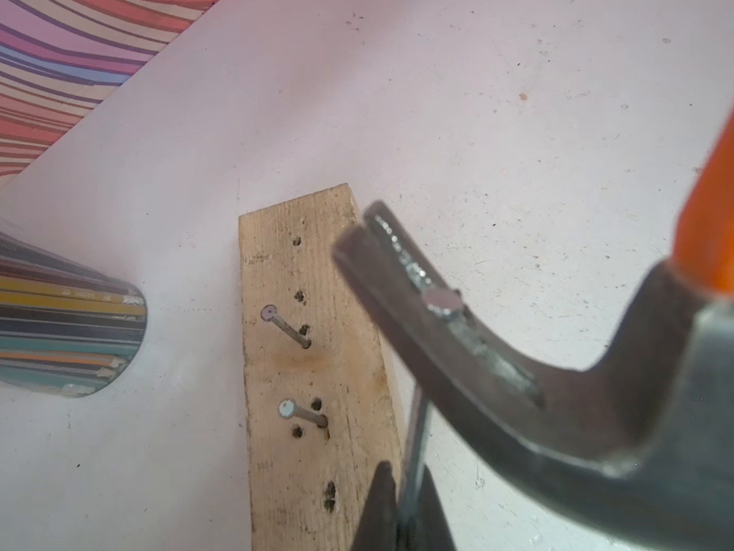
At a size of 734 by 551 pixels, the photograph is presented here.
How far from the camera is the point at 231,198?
0.320 meters

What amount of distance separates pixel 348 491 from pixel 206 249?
0.211 m

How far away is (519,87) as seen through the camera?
0.976 ft

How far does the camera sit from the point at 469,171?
27.6 centimetres

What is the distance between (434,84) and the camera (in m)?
0.320

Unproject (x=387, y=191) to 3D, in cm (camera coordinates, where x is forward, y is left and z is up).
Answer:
(28.6, -1.7, 6.2)

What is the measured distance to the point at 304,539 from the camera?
173mm

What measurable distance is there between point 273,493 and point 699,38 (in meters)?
0.433

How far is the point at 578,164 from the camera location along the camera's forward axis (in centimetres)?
25.7

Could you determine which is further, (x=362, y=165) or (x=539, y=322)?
(x=362, y=165)

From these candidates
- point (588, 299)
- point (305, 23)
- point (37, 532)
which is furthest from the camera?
point (305, 23)

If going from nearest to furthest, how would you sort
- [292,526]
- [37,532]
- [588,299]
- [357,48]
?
[292,526], [588,299], [37,532], [357,48]

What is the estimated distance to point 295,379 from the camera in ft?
0.665

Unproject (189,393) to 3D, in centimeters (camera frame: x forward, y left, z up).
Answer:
(25.7, 11.9, -7.5)

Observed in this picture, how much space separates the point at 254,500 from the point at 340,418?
0.181 feet

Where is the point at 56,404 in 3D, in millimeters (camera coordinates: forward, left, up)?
(279, 220, -86)

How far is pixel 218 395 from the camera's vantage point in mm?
252

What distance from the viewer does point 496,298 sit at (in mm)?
233

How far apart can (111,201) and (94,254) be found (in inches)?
2.03

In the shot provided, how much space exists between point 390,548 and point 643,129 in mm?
314

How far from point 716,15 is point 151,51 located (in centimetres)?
57.7

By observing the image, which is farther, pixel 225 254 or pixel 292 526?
pixel 225 254

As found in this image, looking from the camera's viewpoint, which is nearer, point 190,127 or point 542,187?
point 542,187
